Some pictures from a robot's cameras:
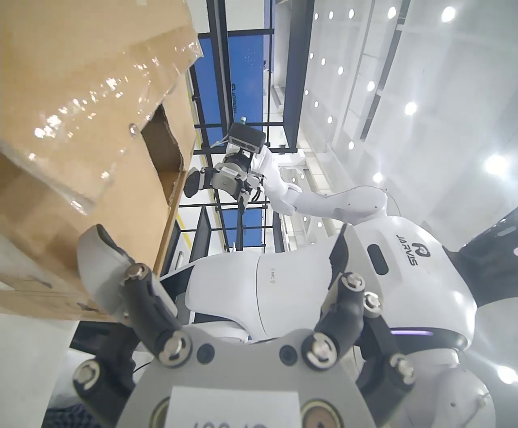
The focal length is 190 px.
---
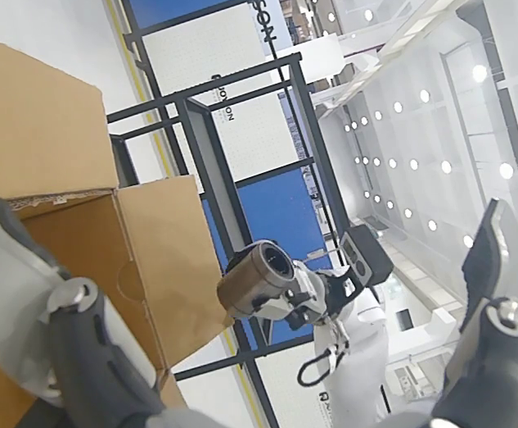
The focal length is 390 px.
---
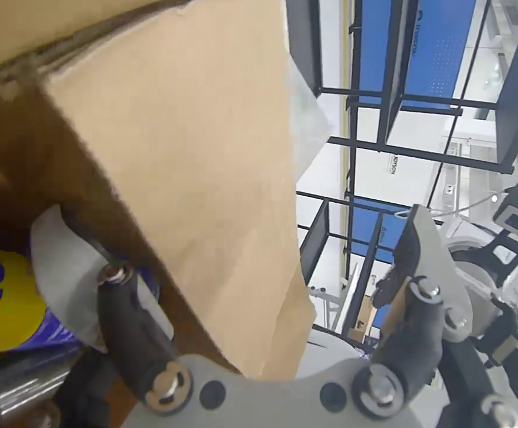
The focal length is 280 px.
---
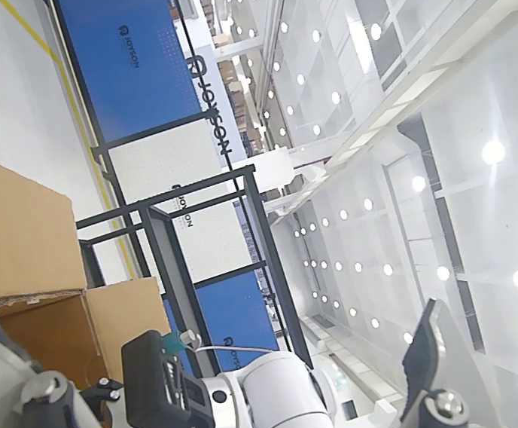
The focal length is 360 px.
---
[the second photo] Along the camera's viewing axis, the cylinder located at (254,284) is 0.40 m out.
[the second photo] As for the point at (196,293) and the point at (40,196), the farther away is the point at (196,293).
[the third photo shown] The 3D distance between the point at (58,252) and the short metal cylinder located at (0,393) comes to 0.16 m.
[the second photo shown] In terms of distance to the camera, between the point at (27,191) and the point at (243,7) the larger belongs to the point at (243,7).
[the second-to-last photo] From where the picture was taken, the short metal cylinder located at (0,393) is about 0.17 m away.
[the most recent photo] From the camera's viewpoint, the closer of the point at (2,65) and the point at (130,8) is the point at (2,65).
